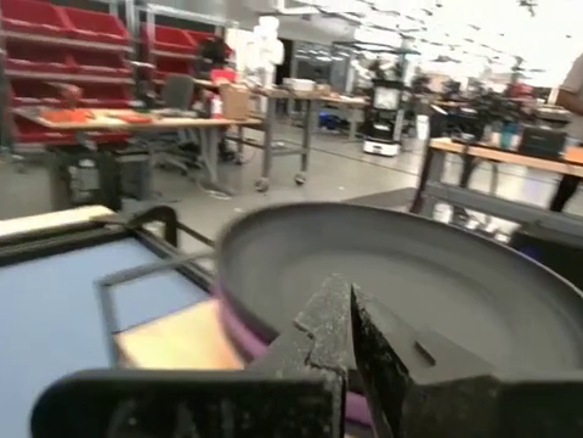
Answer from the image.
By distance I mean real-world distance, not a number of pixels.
Input: What's the length of the vector from the point at (x=136, y=304) to the point at (x=403, y=228)?
Output: 35.0 cm or so.
Input: the point at (x=413, y=245) vs the point at (x=136, y=304), which is further away
Output: The point at (x=136, y=304) is the farther one.
Input: Estimate the camera's range to the point at (x=360, y=357).
Output: 8.9 cm, roughly.
Input: i need the depth for the point at (x=403, y=228)
Output: The camera is 27.9 cm from the point at (x=403, y=228).
Input: So how far away from us is the point at (x=108, y=44) in this picture?
Output: 365.6 cm or so.
Input: What's the straight distance from the point at (x=152, y=331) over to the point at (x=108, y=44)?
Output: They're about 413.6 cm apart.
